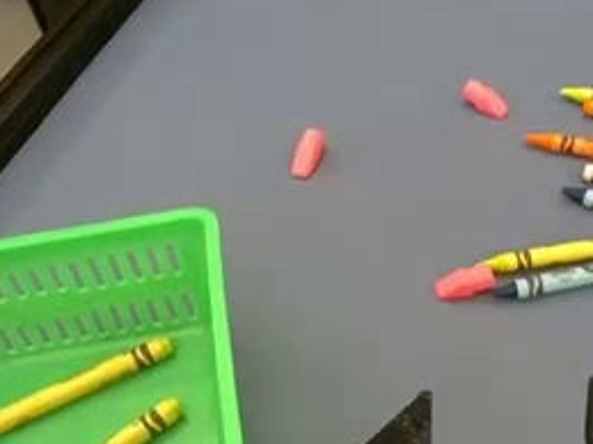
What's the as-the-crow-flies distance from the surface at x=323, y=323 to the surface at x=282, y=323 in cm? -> It comes to 1.7 cm.
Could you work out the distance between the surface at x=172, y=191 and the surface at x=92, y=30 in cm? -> 13.2 cm
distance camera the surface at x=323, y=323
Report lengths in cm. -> The surface at x=323, y=323 sits about 30.8 cm away.
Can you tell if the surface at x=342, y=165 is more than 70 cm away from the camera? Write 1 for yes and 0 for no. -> 0
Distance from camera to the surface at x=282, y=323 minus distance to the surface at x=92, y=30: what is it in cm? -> Close to -13.9 cm.
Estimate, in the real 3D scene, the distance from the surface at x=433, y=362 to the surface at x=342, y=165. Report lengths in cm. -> Close to 12.1 cm.
